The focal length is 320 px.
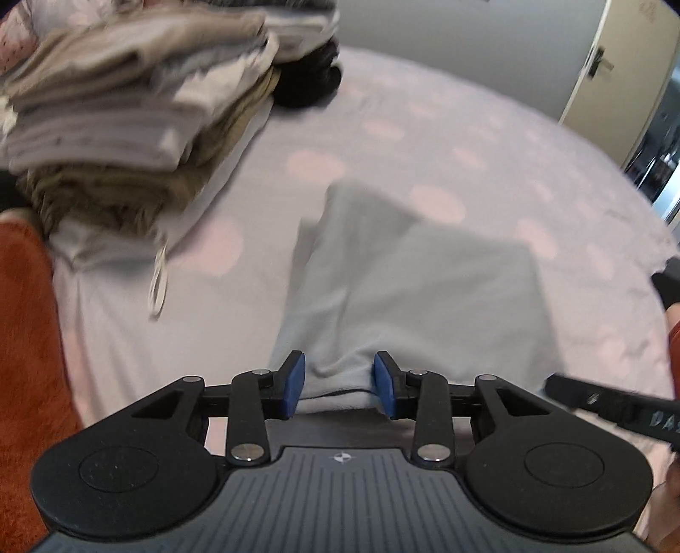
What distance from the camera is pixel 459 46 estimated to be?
137.9cm

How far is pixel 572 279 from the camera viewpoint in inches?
13.12

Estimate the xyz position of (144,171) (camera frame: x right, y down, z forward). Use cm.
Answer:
(-15.1, -8.8, 19.9)

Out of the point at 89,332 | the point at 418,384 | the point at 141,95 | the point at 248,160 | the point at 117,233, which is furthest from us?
the point at 248,160

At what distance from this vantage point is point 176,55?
0.155 metres

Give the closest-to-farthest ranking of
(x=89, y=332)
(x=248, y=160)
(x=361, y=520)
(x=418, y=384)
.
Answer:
(x=361, y=520) < (x=418, y=384) < (x=89, y=332) < (x=248, y=160)

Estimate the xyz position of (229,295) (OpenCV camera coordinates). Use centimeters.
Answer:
(-8.5, 0.7, 23.3)

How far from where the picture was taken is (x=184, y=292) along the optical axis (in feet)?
0.740

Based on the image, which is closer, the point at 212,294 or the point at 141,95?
the point at 141,95

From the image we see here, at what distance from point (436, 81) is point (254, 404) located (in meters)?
1.067

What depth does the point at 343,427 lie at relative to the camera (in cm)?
18.1

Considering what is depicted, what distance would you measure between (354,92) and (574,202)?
0.499 meters

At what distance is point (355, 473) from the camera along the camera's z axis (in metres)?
0.056

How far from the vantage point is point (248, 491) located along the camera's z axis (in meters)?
0.049

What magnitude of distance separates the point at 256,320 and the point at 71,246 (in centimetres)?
19.6

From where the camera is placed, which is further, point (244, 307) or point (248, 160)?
point (248, 160)

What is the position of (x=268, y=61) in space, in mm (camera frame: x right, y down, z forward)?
(-94, -292, 330)

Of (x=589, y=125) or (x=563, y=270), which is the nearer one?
(x=563, y=270)

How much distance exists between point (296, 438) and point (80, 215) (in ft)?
0.865

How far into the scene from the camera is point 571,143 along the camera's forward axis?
0.847 metres

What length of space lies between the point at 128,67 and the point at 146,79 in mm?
23

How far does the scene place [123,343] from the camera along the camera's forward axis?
0.188 metres

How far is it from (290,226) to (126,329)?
0.170 m
